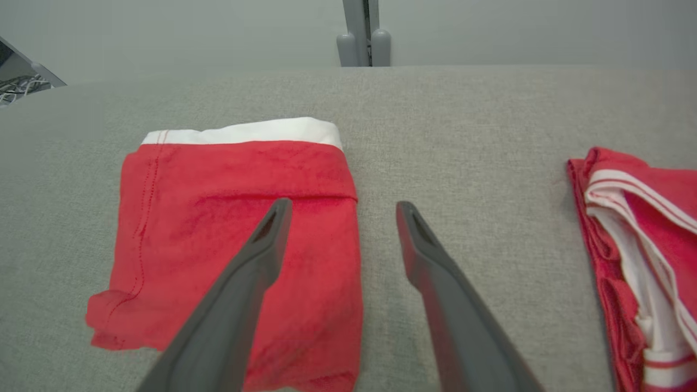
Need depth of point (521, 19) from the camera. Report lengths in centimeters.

about 44.6 centimeters

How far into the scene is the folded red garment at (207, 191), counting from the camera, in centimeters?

about 16.9 centimeters

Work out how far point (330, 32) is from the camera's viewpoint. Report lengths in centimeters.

about 52.8 centimeters

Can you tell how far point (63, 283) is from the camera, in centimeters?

about 21.0 centimeters

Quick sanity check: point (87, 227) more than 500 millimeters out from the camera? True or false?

false

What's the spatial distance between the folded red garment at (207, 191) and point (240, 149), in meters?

about 0.034 meters

